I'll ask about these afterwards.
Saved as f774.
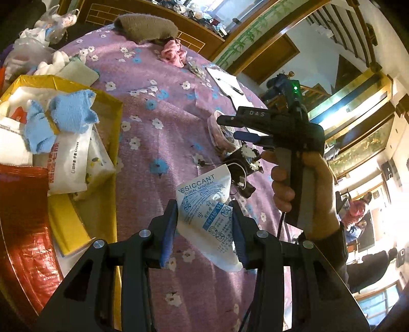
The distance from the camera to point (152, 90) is 28.2 centimeters.
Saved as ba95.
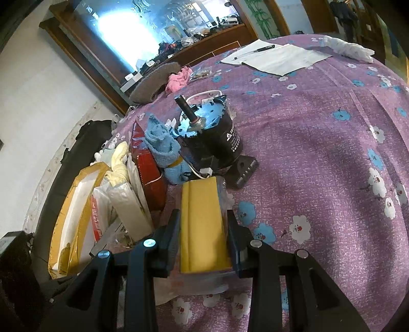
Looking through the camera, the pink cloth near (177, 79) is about 46.4 centimeters away.
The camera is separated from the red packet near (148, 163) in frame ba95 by 13.6 centimeters.
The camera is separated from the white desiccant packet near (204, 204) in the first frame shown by 11.3 centimeters.
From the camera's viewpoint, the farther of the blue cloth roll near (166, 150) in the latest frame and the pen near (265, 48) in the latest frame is the pen.
